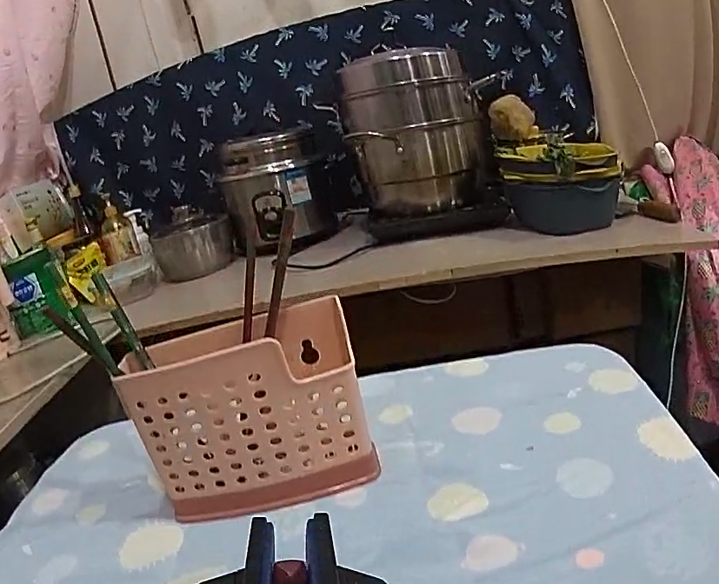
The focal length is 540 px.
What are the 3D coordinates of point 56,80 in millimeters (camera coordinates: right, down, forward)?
(-833, -662, 1306)

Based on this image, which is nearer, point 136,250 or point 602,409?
point 602,409

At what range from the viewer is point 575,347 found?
0.585m

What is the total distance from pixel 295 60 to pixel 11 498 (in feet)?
3.809

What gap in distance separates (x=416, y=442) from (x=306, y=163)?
814 mm

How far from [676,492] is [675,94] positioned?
1130mm

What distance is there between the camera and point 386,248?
40.56 inches

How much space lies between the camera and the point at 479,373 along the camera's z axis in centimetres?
56.9

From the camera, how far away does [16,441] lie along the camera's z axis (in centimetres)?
72.0

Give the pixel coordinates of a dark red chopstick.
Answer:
[291, 577]

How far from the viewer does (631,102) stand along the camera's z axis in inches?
44.28

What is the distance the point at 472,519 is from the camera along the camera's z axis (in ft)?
1.176

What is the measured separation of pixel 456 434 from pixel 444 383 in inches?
3.92

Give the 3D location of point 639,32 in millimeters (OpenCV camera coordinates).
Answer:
(672, -649, 1056)

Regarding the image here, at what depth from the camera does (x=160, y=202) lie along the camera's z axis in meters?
1.459

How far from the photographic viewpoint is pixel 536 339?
100.7 centimetres

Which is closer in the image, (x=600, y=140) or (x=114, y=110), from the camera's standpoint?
(x=600, y=140)
